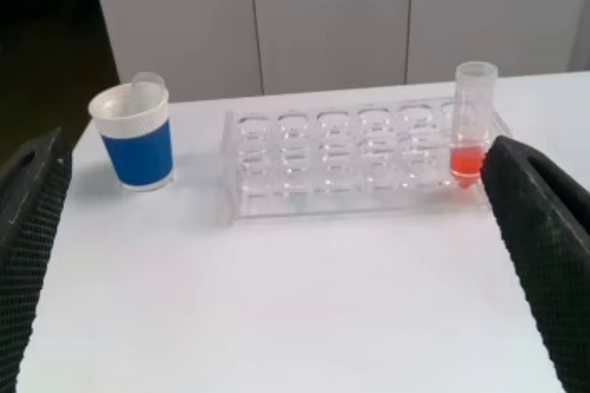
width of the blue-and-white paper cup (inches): 2.6
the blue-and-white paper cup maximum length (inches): 4.2
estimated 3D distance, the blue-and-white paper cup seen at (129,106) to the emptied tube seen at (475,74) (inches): 12.5
